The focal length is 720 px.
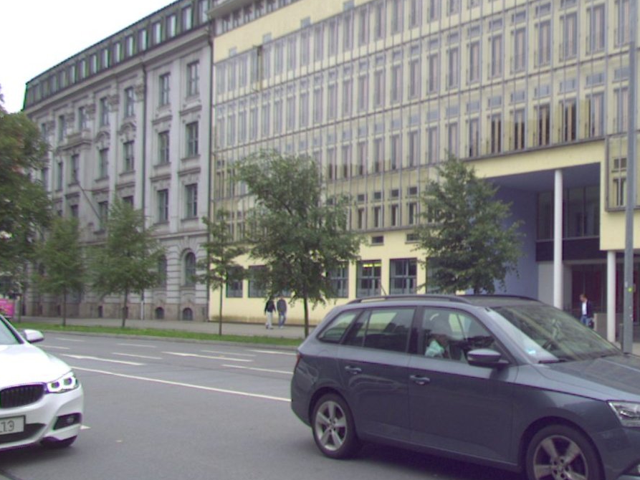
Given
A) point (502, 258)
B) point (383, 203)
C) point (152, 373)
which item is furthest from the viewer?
point (383, 203)

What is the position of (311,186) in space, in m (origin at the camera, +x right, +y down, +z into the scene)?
(-0.20, -1.95, 27.70)

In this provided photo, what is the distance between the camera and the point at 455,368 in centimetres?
545

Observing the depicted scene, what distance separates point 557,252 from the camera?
1306 inches

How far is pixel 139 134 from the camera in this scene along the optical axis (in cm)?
5759

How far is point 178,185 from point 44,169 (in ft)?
50.5

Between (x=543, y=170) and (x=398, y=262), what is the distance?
973 cm

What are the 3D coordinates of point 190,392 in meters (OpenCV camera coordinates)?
(-1.93, 2.30, 11.43)

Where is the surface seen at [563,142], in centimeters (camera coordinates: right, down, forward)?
(978, -383, 2774)

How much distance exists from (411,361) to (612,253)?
2288 centimetres

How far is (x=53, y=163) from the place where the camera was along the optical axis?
231 ft

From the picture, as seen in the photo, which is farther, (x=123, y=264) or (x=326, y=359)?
(x=123, y=264)

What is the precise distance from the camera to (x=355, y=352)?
628cm

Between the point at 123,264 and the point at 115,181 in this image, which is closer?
the point at 123,264

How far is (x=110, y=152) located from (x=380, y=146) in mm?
31122

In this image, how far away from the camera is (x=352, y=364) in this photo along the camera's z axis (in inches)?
243

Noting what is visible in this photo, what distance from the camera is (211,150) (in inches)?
1939

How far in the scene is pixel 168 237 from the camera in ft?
174

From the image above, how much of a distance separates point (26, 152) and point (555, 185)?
1779 inches

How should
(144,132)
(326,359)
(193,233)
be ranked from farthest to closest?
(144,132)
(193,233)
(326,359)

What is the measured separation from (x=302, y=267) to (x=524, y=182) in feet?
38.1

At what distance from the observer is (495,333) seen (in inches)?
263

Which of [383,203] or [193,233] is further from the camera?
[193,233]
